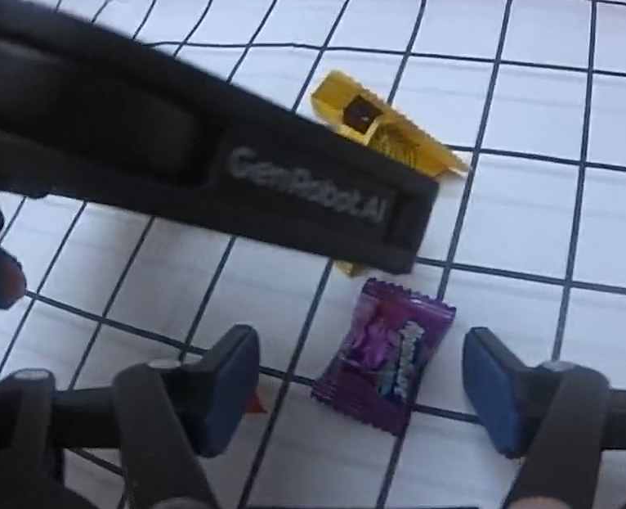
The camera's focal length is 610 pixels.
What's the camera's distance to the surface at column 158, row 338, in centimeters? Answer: 20.3
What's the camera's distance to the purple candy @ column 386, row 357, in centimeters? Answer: 17.0
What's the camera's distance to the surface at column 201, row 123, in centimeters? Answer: 8.0
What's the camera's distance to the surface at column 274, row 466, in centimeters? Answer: 17.2
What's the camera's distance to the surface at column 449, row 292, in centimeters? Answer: 18.6
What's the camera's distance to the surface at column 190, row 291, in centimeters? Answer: 21.1
